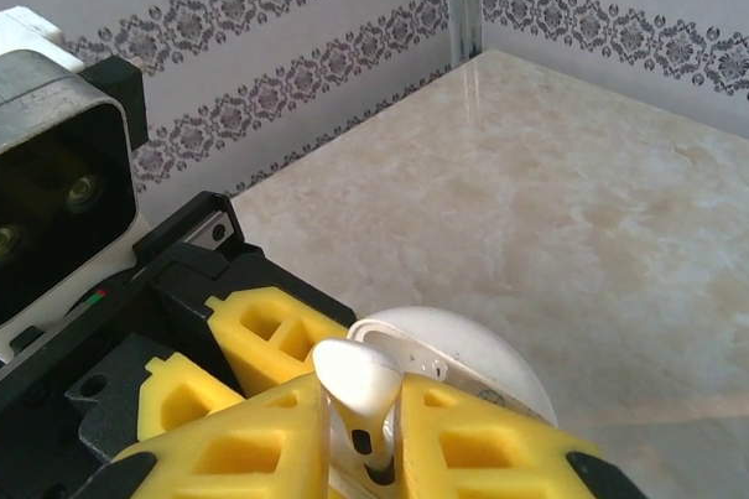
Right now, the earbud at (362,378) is 1.2 cm from the gripper tips.
